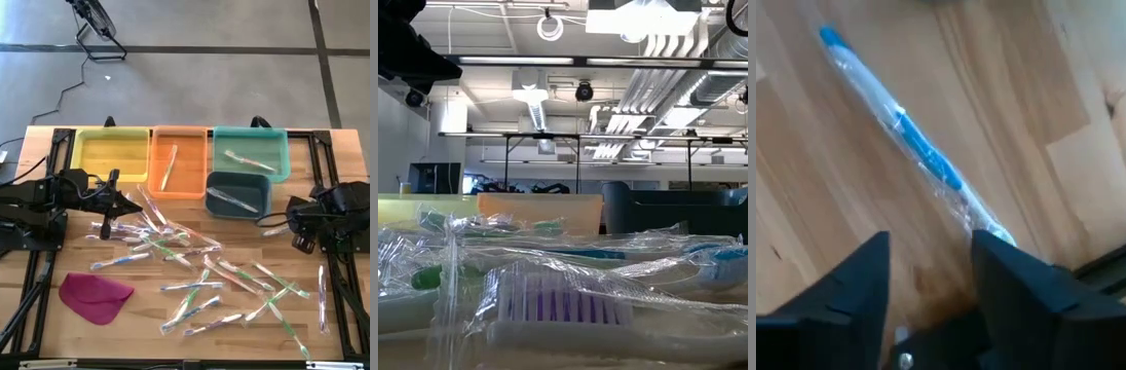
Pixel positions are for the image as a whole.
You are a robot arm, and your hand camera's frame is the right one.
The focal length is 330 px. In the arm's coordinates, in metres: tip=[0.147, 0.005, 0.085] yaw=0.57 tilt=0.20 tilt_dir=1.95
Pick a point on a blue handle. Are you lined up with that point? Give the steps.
Blue handle: at (906, 128)
Spot straight below the gripper: (916, 189)
Offset right in the image ≈ -0.006 m
Offset up in the image ≈ 0.036 m
Image right, in the arm's axes = (cos(yaw), sin(yaw)) = (cos(0.57), sin(0.57)) = (0.842, 0.540)
Image up, in the arm's axes = (-sin(yaw), cos(yaw)) = (-0.540, 0.842)
Move = offset right × image right + offset up × image up = -0.006 × (0.842, 0.540) + 0.036 × (-0.540, 0.842) = (-0.024, 0.027) m
Target = tip + move = (0.147, 0.005) + (-0.024, 0.027) = (0.123, 0.032) m
Distance to move = √((-0.024)² + 0.027²) = 0.036 m
Lined up (within 0.02 m)? 0.036 ≥ 0.02, so no
